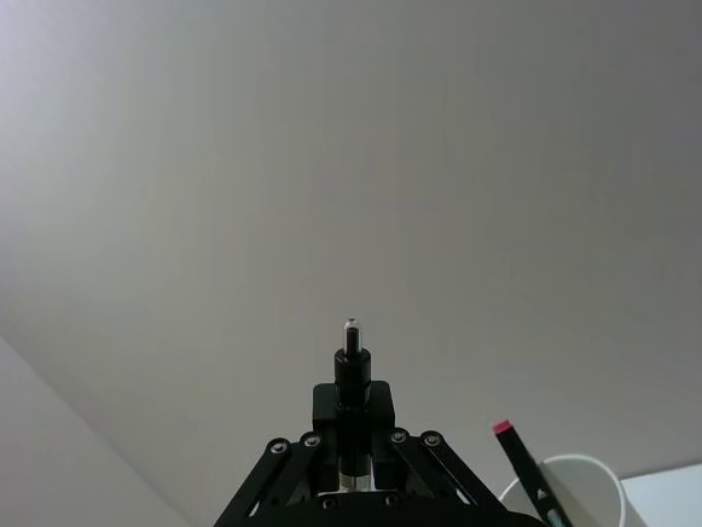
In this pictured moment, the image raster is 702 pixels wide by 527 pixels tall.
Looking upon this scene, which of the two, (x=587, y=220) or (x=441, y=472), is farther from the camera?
(x=587, y=220)

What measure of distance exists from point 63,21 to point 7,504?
0.61 m

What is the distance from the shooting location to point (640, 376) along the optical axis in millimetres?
355

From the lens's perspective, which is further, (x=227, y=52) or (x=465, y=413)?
(x=465, y=413)

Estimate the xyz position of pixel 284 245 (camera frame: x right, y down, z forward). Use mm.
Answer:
(-60, -16, 427)

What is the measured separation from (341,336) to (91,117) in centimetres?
31.3

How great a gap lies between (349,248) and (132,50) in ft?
0.80

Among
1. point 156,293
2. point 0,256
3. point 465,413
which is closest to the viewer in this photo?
point 465,413

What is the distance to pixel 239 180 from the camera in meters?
0.41

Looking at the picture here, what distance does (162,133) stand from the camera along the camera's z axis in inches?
16.29

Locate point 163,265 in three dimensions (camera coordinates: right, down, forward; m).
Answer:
(-0.200, 0.002, 0.502)

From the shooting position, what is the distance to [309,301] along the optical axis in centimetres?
44.9

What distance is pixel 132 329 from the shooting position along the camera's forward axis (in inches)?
22.97

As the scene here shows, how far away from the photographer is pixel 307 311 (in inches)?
17.97

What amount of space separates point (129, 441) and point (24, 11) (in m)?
0.62

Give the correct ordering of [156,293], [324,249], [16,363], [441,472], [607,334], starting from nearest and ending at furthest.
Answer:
[441,472], [607,334], [324,249], [156,293], [16,363]

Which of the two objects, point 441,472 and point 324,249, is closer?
point 441,472

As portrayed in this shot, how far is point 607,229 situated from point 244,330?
353 millimetres

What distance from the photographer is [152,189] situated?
0.45m

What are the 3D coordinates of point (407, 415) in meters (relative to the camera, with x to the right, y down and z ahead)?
(0.056, 0.151, 0.475)

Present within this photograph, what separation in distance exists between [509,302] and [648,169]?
13.2 centimetres

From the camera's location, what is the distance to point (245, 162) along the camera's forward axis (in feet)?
1.30

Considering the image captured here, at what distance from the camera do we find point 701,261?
0.983 feet
